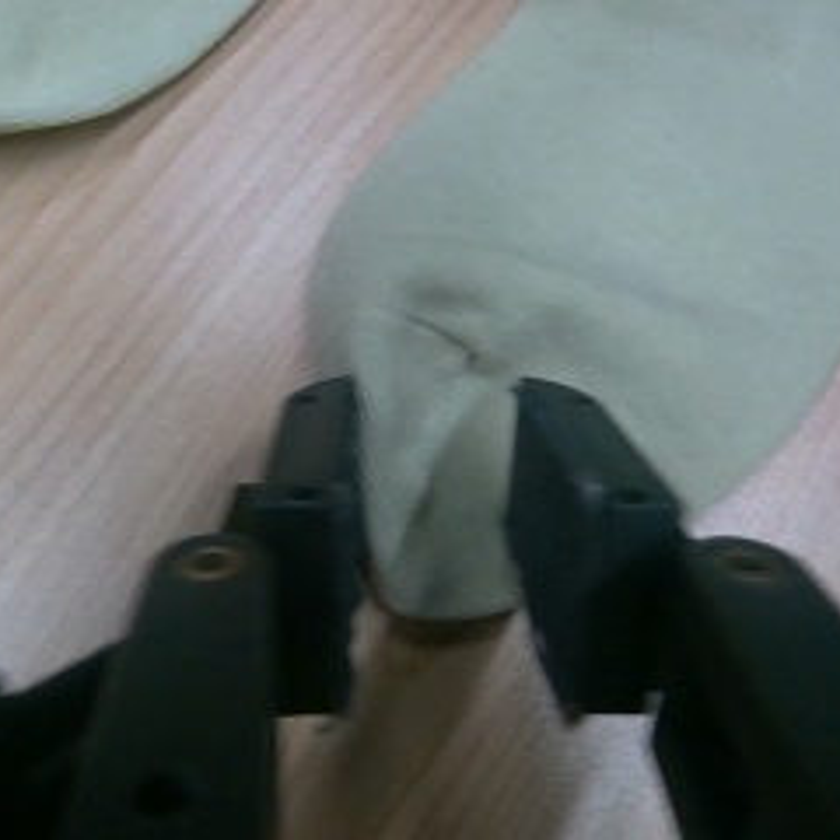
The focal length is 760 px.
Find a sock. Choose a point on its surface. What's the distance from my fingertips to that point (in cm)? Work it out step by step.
Where the fingertips would meet: at (429, 471), depth ≈ 11.4 cm
Sock: at (617, 232), depth ≈ 12.5 cm
Ahead = object depth - fingertip depth = 12.5 - 11.4 = 1.1 cm
Right of the fingertips ≈ 3.2 cm
Down from the fingertips ≈ -3.9 cm
Total distance = sqrt(ahead^2 + right^2 + down^2) = sqrt(1.1^2 + 3.2^2 + (-3.9)^2) = 5.2 cm
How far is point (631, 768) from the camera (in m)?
0.101
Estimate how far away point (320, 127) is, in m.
0.132
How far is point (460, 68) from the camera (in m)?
0.136
